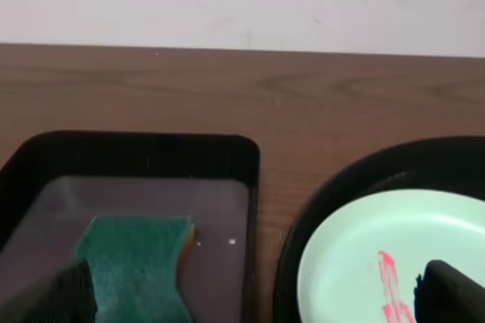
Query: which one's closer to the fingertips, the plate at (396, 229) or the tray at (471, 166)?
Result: the plate
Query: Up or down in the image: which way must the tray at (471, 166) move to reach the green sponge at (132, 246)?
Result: down
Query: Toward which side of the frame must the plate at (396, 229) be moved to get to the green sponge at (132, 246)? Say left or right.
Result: left
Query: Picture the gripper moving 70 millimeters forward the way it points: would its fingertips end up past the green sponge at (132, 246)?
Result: no
